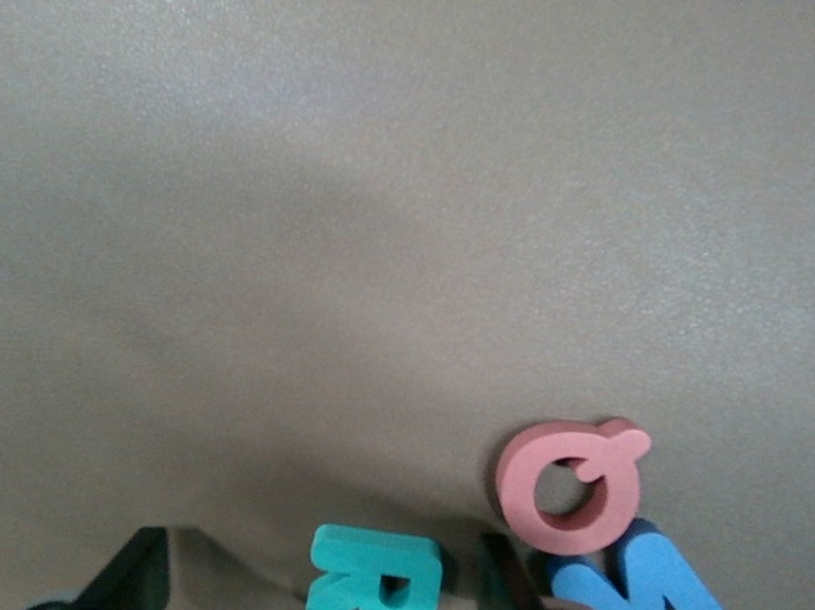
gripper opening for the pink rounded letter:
3.3 cm
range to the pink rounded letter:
13.0 cm
